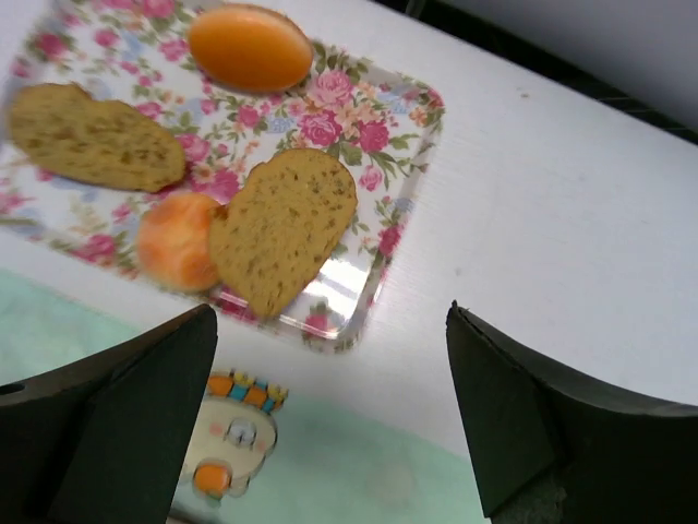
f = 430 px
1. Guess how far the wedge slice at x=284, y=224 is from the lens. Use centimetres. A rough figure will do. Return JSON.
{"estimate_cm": 27}
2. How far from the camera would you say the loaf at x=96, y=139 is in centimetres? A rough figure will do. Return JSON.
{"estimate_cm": 27}
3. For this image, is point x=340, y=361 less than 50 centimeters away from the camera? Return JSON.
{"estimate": true}
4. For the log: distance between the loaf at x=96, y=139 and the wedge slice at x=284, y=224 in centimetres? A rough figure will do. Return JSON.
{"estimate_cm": 13}
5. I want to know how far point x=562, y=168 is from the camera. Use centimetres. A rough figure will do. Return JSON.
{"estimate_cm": 34}
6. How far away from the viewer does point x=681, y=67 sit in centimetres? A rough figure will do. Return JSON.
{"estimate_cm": 32}
